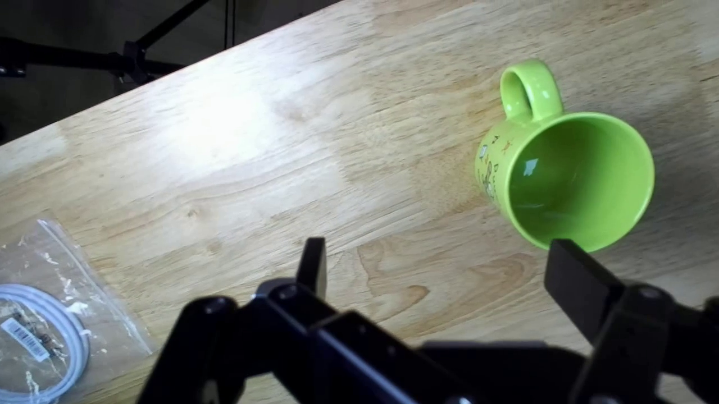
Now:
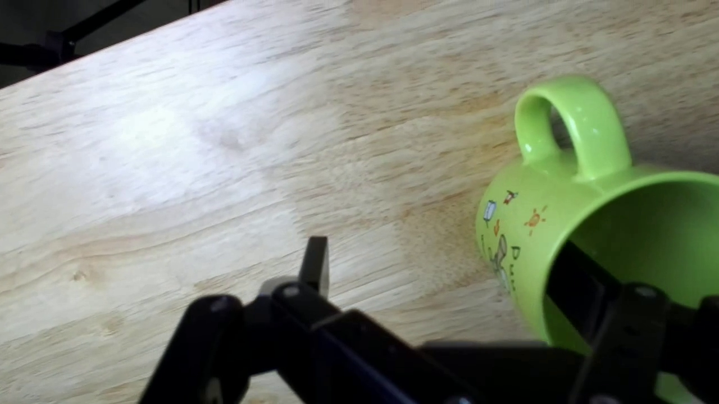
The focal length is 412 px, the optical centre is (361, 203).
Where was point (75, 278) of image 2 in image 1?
[189, 215]
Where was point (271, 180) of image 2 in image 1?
[323, 142]
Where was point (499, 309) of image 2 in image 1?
[484, 228]
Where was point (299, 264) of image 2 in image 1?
[343, 200]
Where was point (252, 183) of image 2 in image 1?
[311, 144]
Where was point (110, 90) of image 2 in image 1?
[216, 83]
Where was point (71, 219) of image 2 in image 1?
[187, 172]
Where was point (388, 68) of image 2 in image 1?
[403, 62]
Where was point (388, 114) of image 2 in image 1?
[403, 93]
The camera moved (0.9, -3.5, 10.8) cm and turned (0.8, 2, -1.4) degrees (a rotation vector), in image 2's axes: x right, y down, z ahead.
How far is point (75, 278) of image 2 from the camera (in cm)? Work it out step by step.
Same point in image 1: (189, 215)
Lens distortion: small
Corrected for the turn = (189, 215) rotated by (-0.8, -2, 1.4) degrees = (171, 217)
Shift in x = 171 - 75 = 96 px
Pixels from centre = 171 - 361 = -190 px
Depth = (focal length * move right - pixels from centre * move ahead) / shift = (412 * 0.9 - (-190) * 10.8) / 96 = (370.8 - (-2052)) / 96 = 2422.8 / 96 = 25.2 cm
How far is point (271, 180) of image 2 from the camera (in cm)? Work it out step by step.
Same point in image 1: (323, 142)
Lens distortion: small
Corrected for the turn = (323, 142) rotated by (-0.8, -2, 1.4) degrees = (310, 147)
Shift in x = 310 - 271 = 39 px
Pixels from centre = 310 - 361 = -51 px
Depth = (focal length * move right - pixels from centre * move ahead) / shift = (412 * 0.9 - (-51) * 10.8) / 39 = (370.8 - (-550.8)) / 39 = 921.6 / 39 = 23.6 cm
